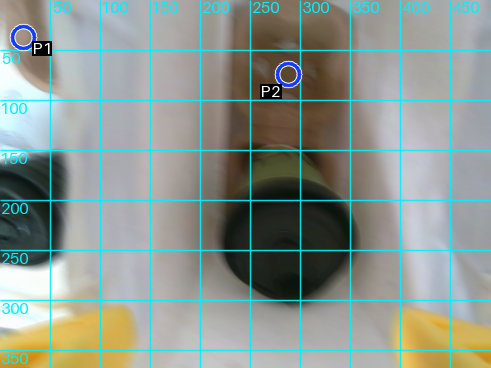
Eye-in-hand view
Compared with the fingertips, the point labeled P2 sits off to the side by 2.3 centimeters right.
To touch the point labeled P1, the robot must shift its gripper 18.2 centimeters left, 8.2 centimeters up and 19.8 centimeters forward.
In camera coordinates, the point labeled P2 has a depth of 31.9 centimeters.
